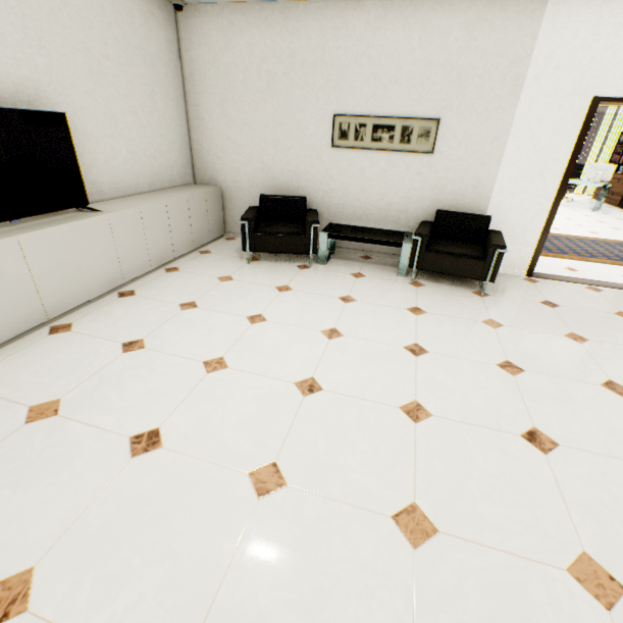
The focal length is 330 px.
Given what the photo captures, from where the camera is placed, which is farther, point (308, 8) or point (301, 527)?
point (308, 8)

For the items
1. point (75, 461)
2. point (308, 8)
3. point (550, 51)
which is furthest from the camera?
point (308, 8)

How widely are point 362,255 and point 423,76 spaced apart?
2.32 m

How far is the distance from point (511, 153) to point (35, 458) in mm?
5252

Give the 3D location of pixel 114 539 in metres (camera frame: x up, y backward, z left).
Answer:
(-1.00, -1.45, 0.86)

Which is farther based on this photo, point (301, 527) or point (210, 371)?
point (210, 371)

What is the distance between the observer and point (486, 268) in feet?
12.3

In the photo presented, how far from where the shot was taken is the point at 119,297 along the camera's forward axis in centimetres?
343

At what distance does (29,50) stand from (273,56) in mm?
2608

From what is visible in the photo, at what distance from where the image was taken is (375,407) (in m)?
2.21

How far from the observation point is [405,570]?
1.39 meters

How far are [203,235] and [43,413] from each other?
11.0 feet

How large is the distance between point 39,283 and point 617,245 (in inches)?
352

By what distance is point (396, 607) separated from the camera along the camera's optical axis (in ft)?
4.22

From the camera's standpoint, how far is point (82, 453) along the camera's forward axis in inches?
71.5

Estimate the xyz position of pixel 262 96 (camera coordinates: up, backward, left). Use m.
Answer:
(2.95, -4.43, 0.67)

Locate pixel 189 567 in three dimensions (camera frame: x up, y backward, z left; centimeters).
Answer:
(-106, -137, 51)

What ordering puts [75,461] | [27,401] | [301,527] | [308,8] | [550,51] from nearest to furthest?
[301,527]
[75,461]
[27,401]
[550,51]
[308,8]

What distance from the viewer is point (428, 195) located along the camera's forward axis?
14.5ft

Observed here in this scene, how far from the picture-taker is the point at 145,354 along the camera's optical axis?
2.61m

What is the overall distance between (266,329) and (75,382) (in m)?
1.45

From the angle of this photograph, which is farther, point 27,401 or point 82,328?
point 82,328

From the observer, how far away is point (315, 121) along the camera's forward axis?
4.39 metres
